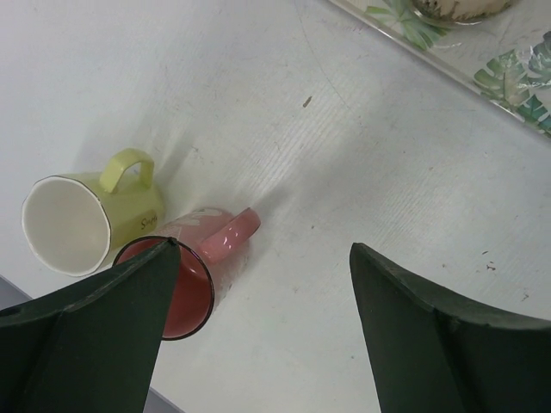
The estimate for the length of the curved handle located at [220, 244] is 5.2 centimetres.
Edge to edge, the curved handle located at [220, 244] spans 1.9 centimetres.
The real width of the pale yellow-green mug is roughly 7.2 centimetres.
